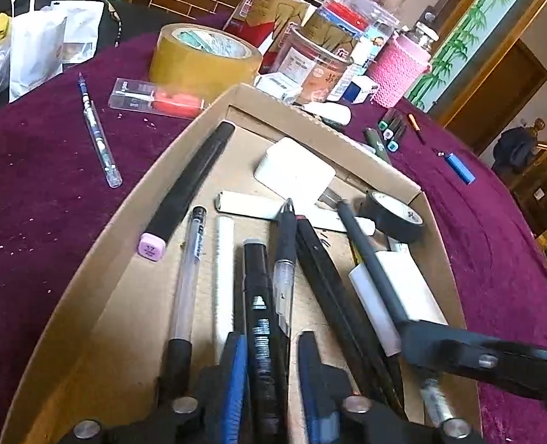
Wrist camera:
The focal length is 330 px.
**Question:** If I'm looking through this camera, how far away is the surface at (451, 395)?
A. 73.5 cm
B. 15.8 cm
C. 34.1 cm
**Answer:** B. 15.8 cm

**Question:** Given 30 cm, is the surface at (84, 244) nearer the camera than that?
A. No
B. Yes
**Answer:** B. Yes

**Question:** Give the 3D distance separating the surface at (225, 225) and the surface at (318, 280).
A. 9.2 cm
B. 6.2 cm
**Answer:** B. 6.2 cm

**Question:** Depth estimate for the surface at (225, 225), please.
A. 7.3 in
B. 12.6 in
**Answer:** A. 7.3 in

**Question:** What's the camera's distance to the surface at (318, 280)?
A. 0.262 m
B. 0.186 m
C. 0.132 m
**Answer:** B. 0.186 m

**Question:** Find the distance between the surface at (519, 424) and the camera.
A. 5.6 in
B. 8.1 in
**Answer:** B. 8.1 in

